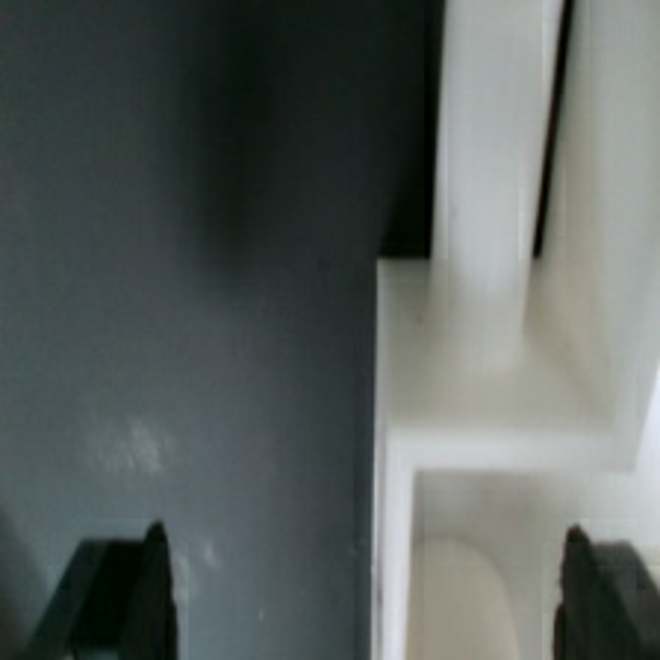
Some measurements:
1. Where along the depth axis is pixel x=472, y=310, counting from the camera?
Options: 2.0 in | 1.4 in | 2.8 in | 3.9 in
2.8 in
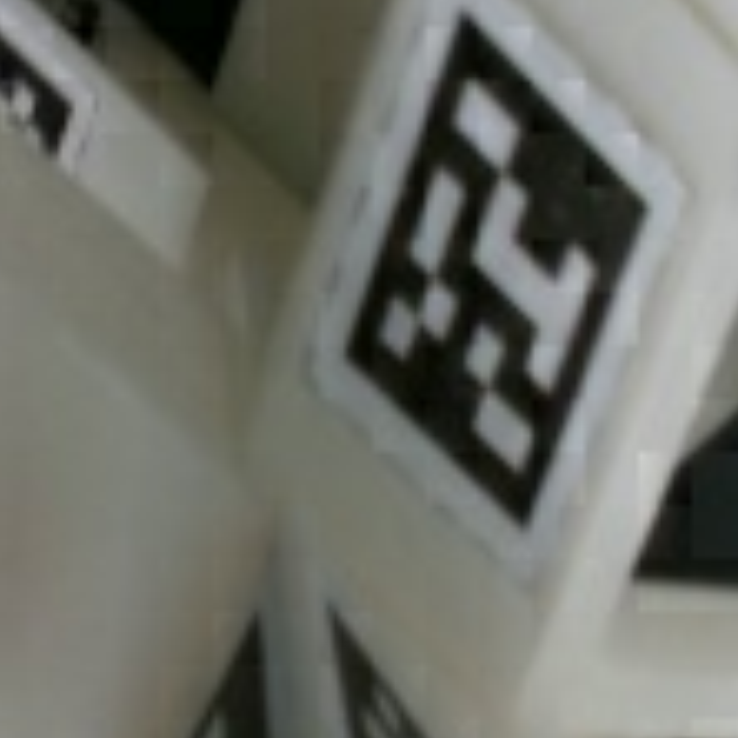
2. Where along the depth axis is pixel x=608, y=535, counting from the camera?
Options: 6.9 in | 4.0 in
4.0 in
